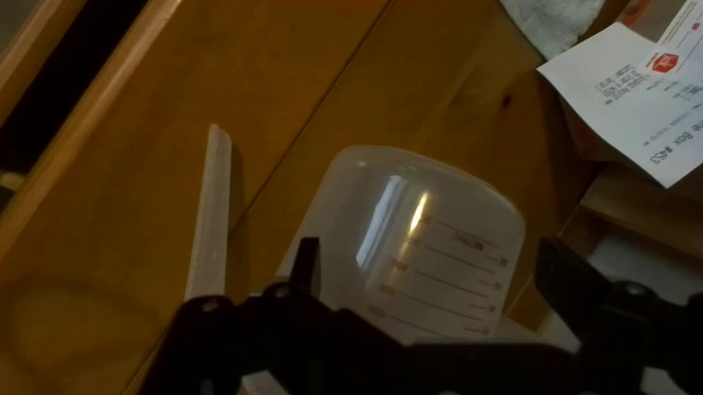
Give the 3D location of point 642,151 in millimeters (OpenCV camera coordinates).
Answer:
(191, -33, 268)

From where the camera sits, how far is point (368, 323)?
9.4 centimetres

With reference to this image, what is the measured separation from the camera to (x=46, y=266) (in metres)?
0.181

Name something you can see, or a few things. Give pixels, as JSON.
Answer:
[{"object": "jar", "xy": [417, 220]}]

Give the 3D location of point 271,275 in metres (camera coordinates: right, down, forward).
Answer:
(-0.051, 0.046, 0.244)

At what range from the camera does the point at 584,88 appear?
29.8 centimetres

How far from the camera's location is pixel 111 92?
17.1 centimetres

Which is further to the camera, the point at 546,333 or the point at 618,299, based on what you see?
the point at 546,333

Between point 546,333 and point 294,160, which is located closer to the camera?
point 294,160

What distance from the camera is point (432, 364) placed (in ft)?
0.256

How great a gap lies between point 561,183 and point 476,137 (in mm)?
133

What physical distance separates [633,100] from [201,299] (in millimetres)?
313

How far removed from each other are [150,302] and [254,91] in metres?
0.122

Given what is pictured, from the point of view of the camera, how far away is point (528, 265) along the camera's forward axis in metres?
0.400

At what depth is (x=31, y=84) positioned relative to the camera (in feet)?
0.800

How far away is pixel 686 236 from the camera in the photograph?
34.4cm

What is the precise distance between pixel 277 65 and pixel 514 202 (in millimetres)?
245

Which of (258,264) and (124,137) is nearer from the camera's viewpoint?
(124,137)
